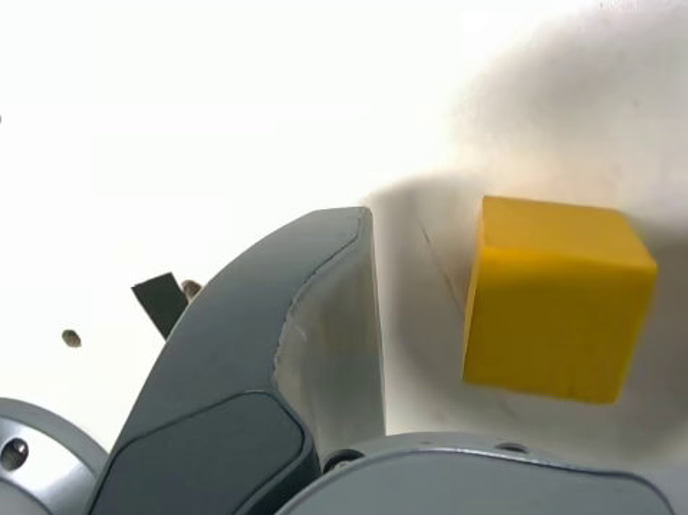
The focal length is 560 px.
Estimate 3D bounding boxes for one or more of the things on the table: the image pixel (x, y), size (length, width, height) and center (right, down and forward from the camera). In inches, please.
yellow cube: [559, 294]; [1.6, 1.6, 1.6]; [2.2, 0.3, 6.0] in

